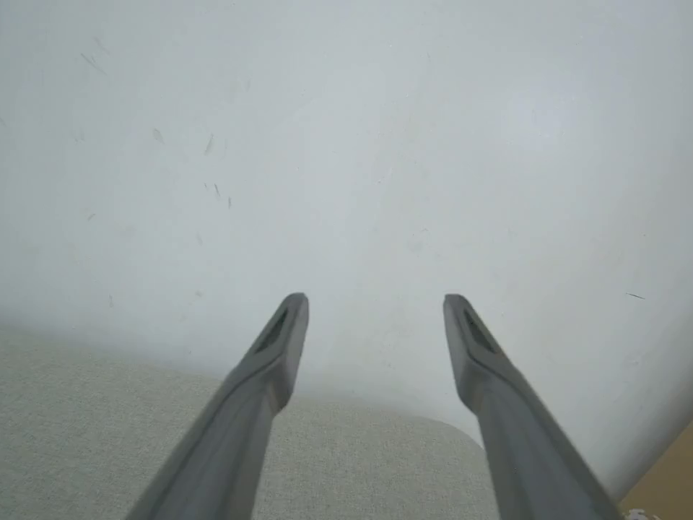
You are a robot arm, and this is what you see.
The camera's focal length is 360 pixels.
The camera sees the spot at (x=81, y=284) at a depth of 55.6 cm.
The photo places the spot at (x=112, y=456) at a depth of 32.5 cm.
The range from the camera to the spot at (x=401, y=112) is 44.4 cm.
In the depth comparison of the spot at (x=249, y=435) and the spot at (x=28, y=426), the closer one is the spot at (x=249, y=435).
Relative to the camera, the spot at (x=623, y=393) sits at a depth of 61.4 cm.
